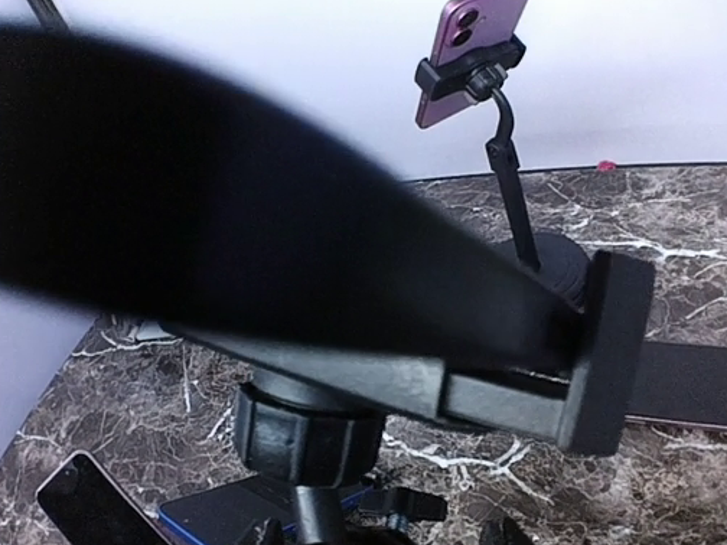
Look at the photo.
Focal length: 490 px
Could you tell me how far apart the surface at x=33, y=454 and the purple phone at x=498, y=15 really are?
(A) 74.9 cm
(B) 112.2 cm
(C) 168.0 cm
(D) 251.6 cm
=> A
What is the direct line distance between the surface at x=639, y=498 and the surface at x=362, y=454?
(A) 57.0 cm
(B) 27.9 cm
(C) 116.5 cm
=> B
For this image, determine the depth of the purple phone at x=498, y=15.
(A) 28.3 cm
(B) 53.2 cm
(C) 15.0 cm
(D) 100.0 cm
=> A
Quick one: depth of the surface at x=466, y=459?
(A) 23.0 cm
(B) 50.7 cm
(C) 34.1 cm
(D) 75.2 cm
=> C
closest to cam between the surface at x=33, y=454 and the surface at x=266, y=495?
(A) the surface at x=33, y=454
(B) the surface at x=266, y=495
=> B
What's the z-distance of the surface at x=111, y=446 from the camera?
(A) 11.2 cm
(B) 23.8 cm
(C) 50.9 cm
=> C
How much distance separates the camera from the surface at x=362, y=454?
(A) 4.6 cm
(B) 8.4 cm
(C) 2.5 cm
=> B
Could you estimate how far the surface at x=623, y=485 is from the camera?
(A) 10.9 cm
(B) 17.3 cm
(C) 27.5 cm
=> C
